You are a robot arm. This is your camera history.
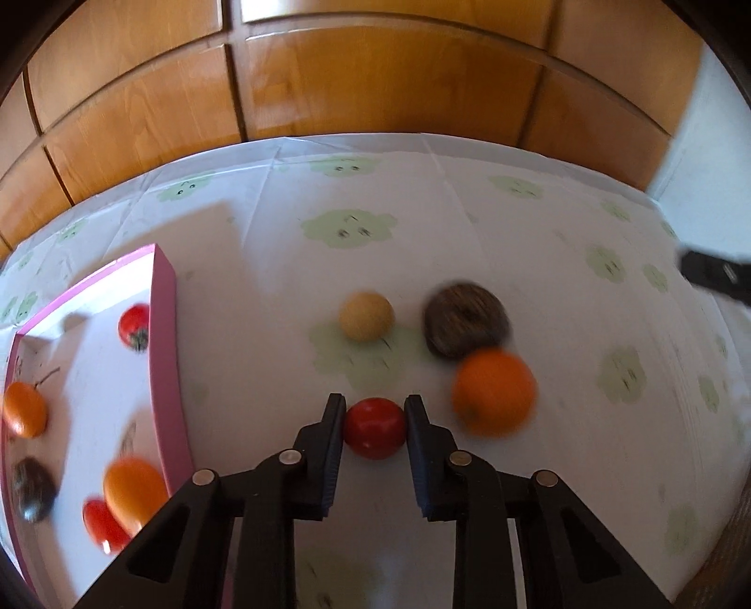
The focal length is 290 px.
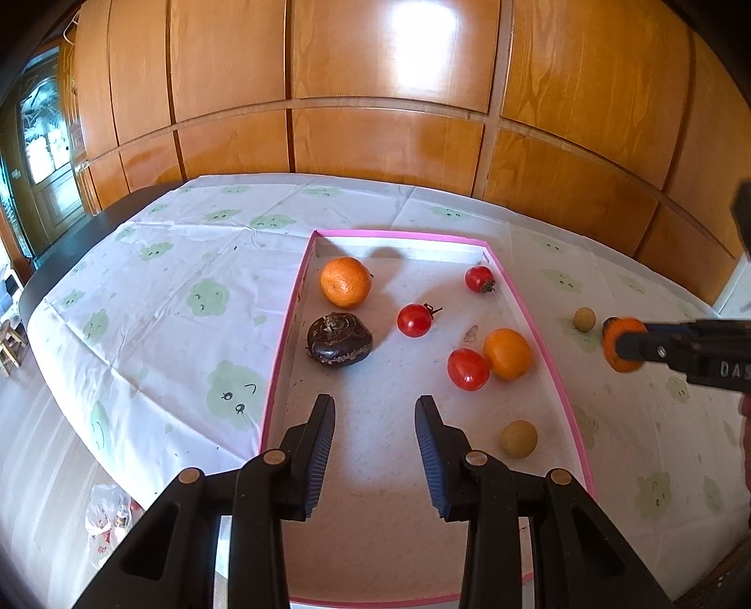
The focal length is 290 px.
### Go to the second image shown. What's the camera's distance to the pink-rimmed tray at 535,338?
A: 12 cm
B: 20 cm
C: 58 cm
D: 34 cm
B

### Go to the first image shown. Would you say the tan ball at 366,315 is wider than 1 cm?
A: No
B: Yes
B

